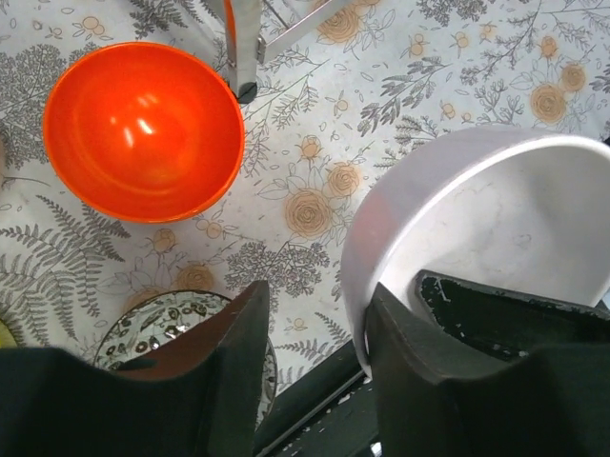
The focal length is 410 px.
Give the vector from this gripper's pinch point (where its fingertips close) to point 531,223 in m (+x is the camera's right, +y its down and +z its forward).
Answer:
(0.089, -0.023, 0.016)

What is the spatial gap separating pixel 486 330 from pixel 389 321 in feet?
0.29

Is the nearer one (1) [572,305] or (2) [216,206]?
(1) [572,305]

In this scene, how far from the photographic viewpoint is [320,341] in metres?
0.34

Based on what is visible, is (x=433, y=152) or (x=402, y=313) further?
(x=433, y=152)

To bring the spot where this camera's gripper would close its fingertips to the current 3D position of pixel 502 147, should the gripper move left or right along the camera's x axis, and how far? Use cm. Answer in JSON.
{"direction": "right", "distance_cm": 4.8}

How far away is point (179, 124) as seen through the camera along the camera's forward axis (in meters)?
0.28

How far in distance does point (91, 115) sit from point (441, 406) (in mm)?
270

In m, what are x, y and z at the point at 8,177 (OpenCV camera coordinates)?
(-0.218, -0.037, 0.309)

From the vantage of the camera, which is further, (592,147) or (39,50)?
(39,50)

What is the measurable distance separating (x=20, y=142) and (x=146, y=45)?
0.14 m

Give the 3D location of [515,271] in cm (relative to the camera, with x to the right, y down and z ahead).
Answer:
(9.2, 1.9, 17.5)

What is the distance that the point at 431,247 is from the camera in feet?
0.58

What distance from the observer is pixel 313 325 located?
0.34 metres

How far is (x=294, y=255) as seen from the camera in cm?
34.0

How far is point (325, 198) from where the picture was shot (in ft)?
1.14

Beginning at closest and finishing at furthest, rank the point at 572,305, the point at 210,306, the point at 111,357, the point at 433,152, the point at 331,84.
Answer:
the point at 433,152, the point at 572,305, the point at 111,357, the point at 210,306, the point at 331,84

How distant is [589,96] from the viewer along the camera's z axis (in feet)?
1.29

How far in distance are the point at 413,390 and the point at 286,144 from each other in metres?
0.29

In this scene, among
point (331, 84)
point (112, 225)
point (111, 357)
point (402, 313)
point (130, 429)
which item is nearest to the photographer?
point (130, 429)

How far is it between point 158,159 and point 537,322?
0.785 feet

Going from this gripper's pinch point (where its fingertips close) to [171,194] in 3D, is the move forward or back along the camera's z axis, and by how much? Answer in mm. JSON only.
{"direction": "forward", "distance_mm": 120}

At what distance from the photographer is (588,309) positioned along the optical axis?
14.6 centimetres

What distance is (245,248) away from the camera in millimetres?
334

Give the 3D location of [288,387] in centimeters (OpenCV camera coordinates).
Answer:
(-1.3, 13.1, 33.6)

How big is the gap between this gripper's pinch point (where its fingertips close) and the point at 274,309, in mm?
194

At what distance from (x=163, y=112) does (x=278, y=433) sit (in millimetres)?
261
